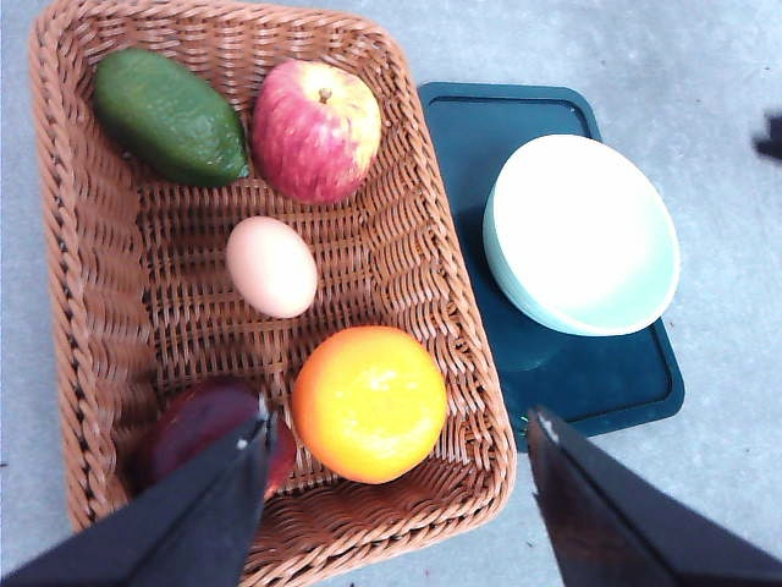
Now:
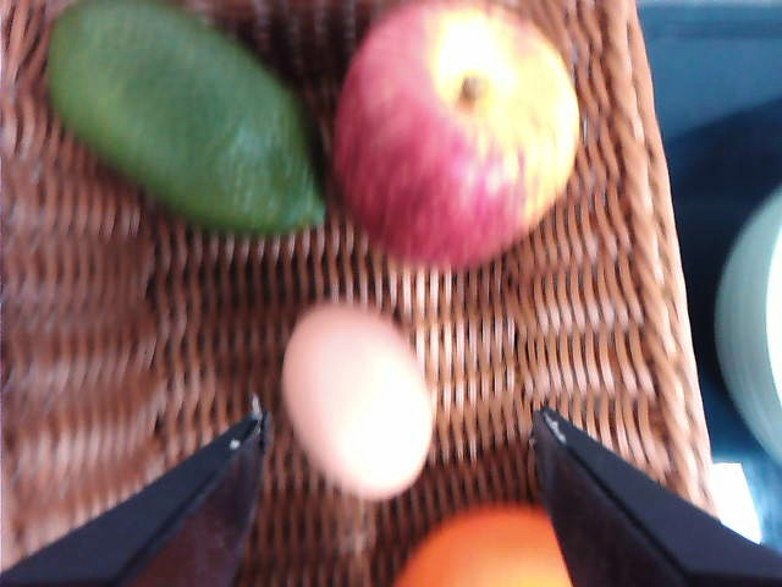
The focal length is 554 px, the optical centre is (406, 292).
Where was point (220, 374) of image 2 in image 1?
[184, 272]
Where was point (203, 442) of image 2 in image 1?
[174, 311]
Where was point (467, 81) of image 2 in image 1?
[321, 91]
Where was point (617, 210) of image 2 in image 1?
[410, 166]
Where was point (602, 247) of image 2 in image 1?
[406, 187]
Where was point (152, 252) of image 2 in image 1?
[139, 200]
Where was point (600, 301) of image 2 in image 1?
[408, 217]
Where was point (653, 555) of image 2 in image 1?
on the gripper
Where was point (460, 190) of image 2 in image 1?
[319, 135]
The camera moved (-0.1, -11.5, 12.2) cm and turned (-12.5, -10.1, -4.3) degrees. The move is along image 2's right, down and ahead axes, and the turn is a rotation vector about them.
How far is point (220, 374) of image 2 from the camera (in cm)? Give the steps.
In image 1: (184, 272)
Lens distortion: small
Corrected for the turn = (184, 272) rotated by (12.5, 10.1, 4.3) degrees = (292, 139)
Disparity in y = 139 − 374 = -235 px
Pixels from centre = 139 − 292 = -153 px
Depth = (focal length × move down − pixels from centre × move ahead) / disparity = (554 × (-11.5) − (-153) × 12.2) / (-235) = (-6371 − (-1866.6)) / (-235) = -4504.4 / (-235) = 19.2 cm
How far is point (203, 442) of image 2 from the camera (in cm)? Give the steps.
In image 1: (174, 311)
Lens distortion: small
Corrected for the turn = (174, 311) rotated by (12.5, 10.1, 4.3) degrees = (283, 178)
Disparity in y = 178 − 442 = -264 px
Pixels from centre = 178 − 292 = -114 px
Depth = (focal length × move down − pixels from centre × move ahead) / disparity = (554 × (-11.5) − (-114) × 12.2) / (-264) = (-6371 − (-1390.8)) / (-264) = -4980.2 / (-264) = 18.9 cm
